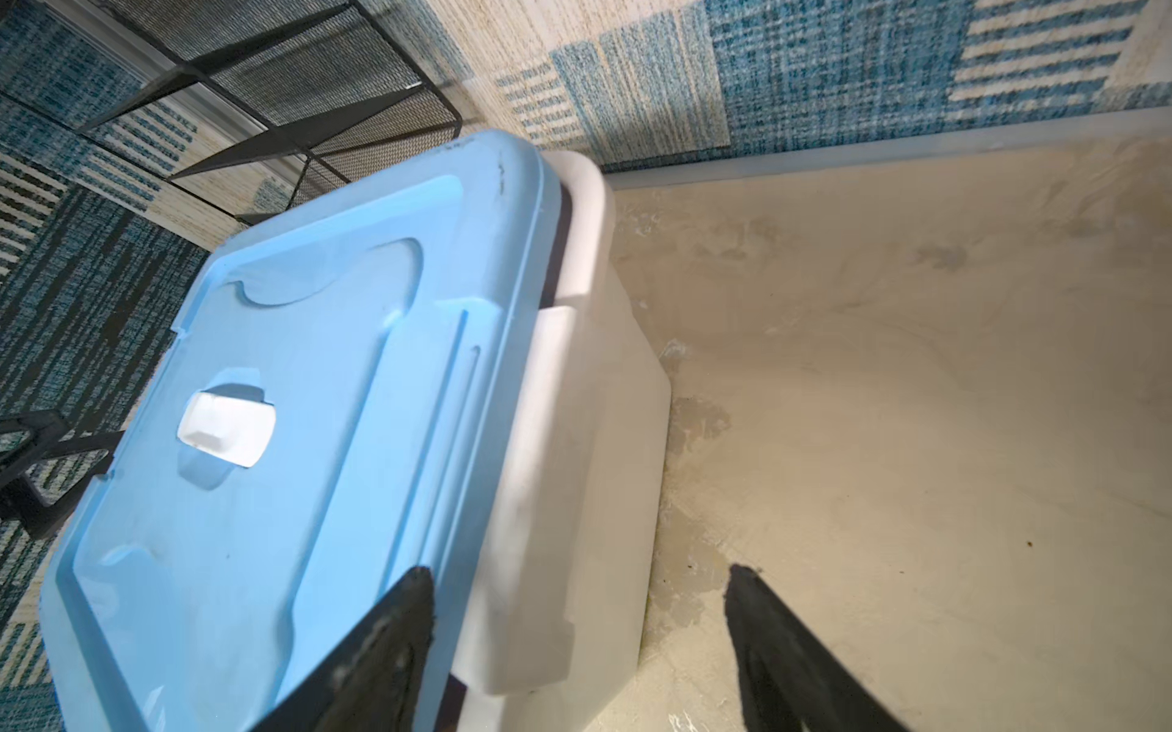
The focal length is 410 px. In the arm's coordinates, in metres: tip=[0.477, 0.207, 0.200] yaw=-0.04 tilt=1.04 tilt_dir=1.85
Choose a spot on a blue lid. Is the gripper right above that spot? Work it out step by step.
Blue lid: pixel (360, 313)
Going straight down, the gripper lands at: (723, 593)
Error right in the picture ≈ -0.089 m
Error up in the picture ≈ 0.093 m
Picture right, in the arm's axes = (cos(yaw), sin(yaw)) = (cos(-0.04), sin(-0.04)) = (0.999, -0.040)
Picture up, in the arm's axes = (-sin(yaw), cos(yaw)) = (0.040, 0.999)
Move = error right · picture right + error up · picture up = -0.089 · (0.999, -0.040) + 0.093 · (0.040, 0.999) = (-0.085, 0.096) m
New position = tip + move = (0.477, 0.207) + (-0.085, 0.096) = (0.392, 0.303) m
Length of the move = √((-0.085)² + 0.096²) = 0.128 m
Lined up (within 0.02 m)? 0.128 ≥ 0.02, so no
